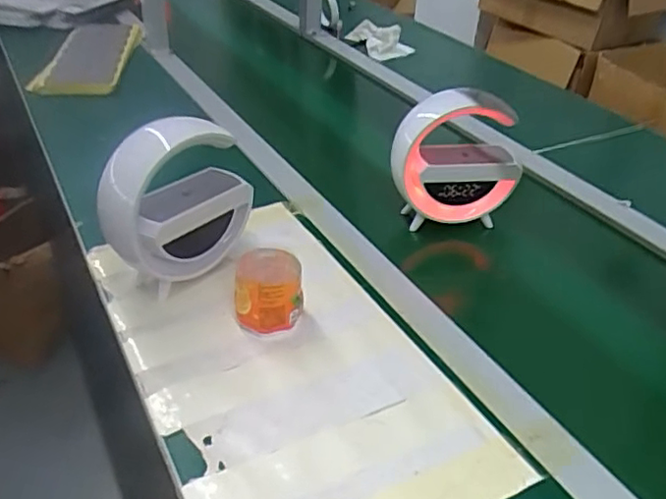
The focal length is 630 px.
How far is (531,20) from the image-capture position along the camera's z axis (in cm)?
205.7

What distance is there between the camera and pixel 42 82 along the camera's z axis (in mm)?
1021

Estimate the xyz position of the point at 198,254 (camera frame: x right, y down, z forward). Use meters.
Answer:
(-0.132, 0.005, 0.614)

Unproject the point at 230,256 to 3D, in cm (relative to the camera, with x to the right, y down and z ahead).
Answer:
(-10.7, 0.8, 65.4)

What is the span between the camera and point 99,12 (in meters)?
1.452

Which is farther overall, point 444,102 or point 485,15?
point 485,15

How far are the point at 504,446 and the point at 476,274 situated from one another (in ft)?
1.131

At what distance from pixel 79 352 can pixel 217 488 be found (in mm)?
1129

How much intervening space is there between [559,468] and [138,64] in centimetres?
103.2

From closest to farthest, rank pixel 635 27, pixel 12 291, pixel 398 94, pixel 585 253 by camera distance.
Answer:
pixel 585 253, pixel 398 94, pixel 12 291, pixel 635 27

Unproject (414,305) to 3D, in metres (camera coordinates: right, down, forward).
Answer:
(0.080, 0.056, 0.619)

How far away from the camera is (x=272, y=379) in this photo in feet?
1.752

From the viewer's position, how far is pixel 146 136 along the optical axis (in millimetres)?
597

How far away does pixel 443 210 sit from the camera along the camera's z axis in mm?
745

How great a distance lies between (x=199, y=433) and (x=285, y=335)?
12.6 centimetres

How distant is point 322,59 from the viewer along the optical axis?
134.7cm

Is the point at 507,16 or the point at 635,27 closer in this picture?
the point at 635,27

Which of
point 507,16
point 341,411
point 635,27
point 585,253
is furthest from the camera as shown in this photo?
point 507,16

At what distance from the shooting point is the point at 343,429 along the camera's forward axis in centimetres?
49.3

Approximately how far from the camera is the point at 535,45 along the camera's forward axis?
2.142 meters

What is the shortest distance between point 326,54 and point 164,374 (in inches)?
37.53

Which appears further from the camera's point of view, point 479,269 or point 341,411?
point 479,269

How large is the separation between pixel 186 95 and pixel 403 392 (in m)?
0.729
